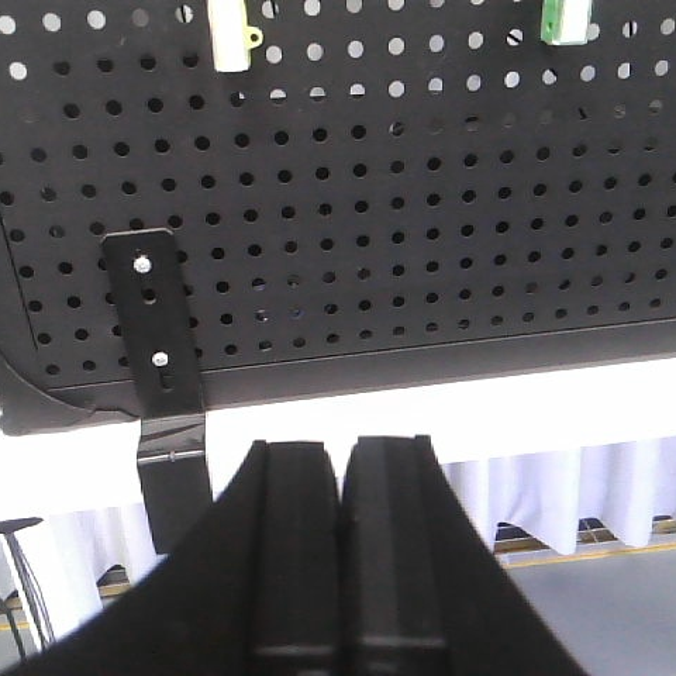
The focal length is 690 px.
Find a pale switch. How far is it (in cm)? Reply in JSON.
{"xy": [231, 34], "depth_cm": 25.2}
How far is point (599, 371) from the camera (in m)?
0.35
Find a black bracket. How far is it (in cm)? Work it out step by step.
Location: (155, 345)
Edge pixels: (136, 393), (201, 383)
Size in pixels = sqrt((201 - 136)^2 + (393 - 383)^2) = 66 px
Real size ≈ 3.0 cm
Depth = focal length * real size / size in pixels = 690 * 3.0 / 66 = 31.4 cm
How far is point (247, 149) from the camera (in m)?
0.28
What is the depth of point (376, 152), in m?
0.29
